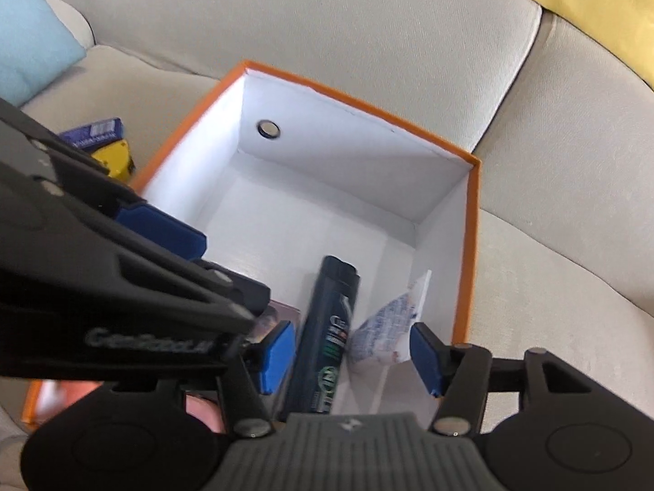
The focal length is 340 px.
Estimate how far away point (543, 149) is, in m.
0.384
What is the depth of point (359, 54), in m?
0.364
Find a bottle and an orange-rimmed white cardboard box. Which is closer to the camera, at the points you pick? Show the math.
Bottle: at (314, 378), depth: about 22.3 cm
Orange-rimmed white cardboard box: at (354, 184), depth: about 33.4 cm
Compare the depths: 22.3 < 33.4
Answer: bottle
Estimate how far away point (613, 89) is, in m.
0.317
